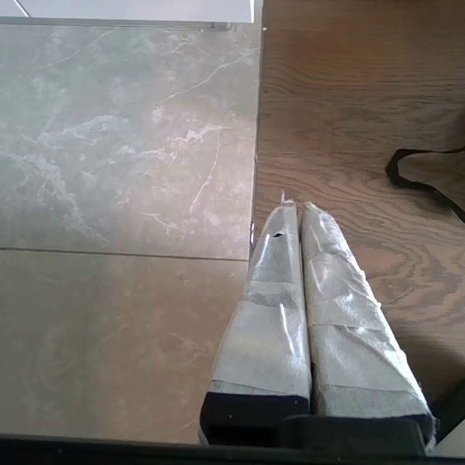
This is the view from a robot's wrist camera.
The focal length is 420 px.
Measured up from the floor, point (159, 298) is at 0.0 inches.
